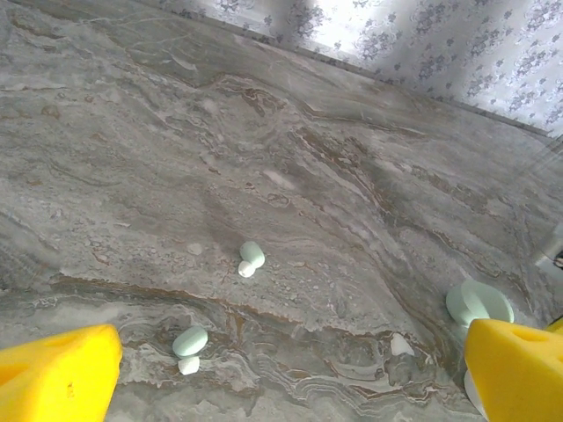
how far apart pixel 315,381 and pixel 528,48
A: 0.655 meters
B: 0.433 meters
A
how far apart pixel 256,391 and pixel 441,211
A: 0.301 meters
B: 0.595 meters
A
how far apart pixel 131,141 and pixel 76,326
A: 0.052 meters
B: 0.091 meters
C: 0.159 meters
C
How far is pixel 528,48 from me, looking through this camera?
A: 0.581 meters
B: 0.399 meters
A
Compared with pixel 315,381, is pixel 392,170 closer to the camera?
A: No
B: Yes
A
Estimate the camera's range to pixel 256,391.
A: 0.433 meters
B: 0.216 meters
B
